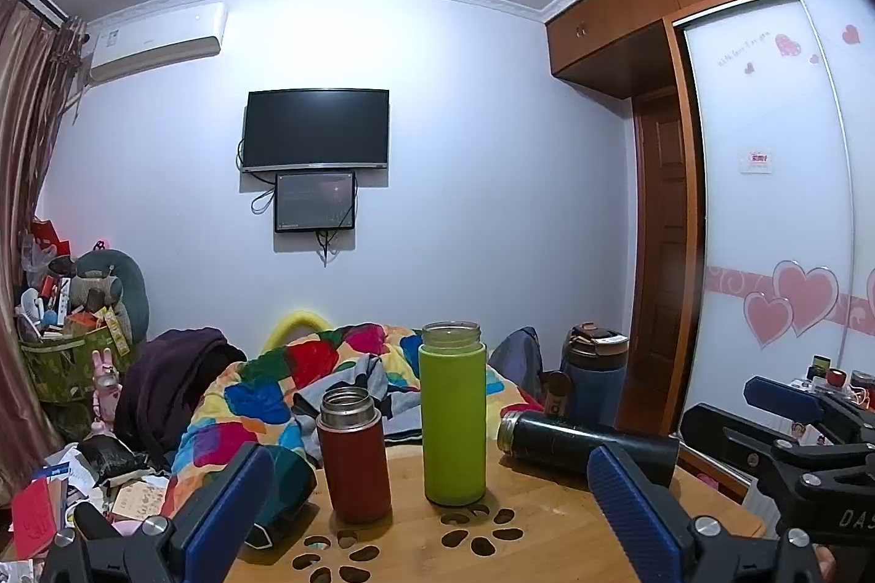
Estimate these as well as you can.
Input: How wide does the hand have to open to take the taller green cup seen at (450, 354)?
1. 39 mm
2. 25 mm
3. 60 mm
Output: 3
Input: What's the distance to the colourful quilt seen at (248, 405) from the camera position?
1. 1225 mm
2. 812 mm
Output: 2
